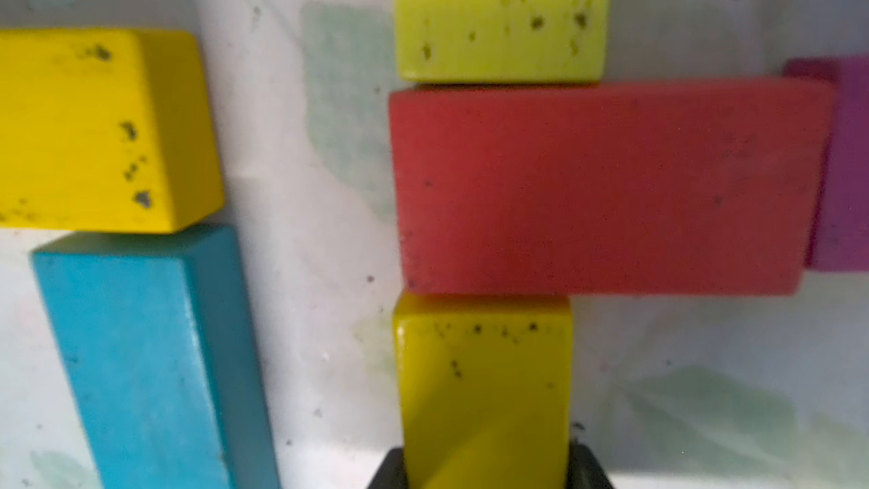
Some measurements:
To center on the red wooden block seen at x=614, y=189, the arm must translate right.
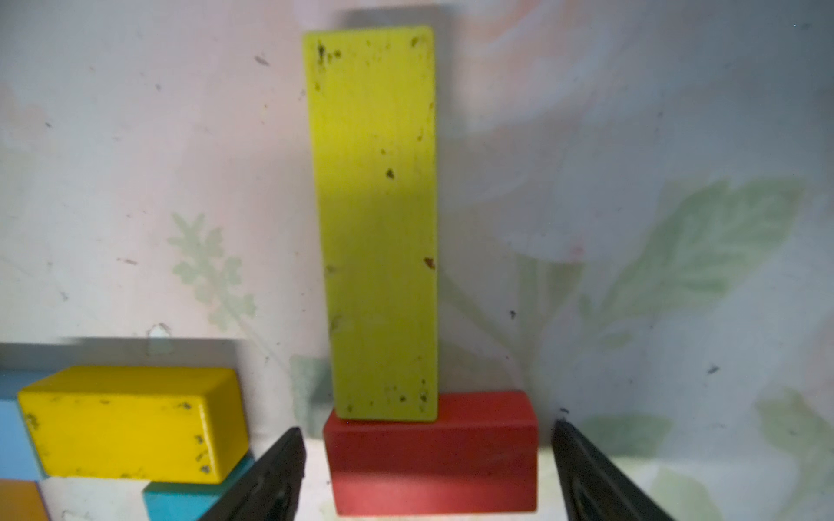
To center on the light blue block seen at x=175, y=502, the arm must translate left.
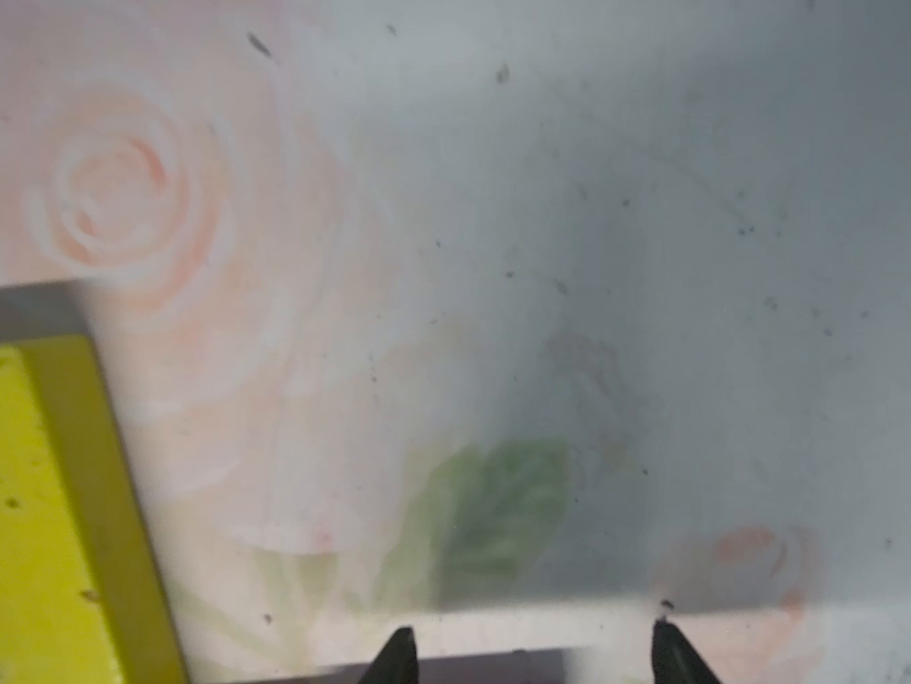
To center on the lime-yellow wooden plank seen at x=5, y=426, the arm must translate left.
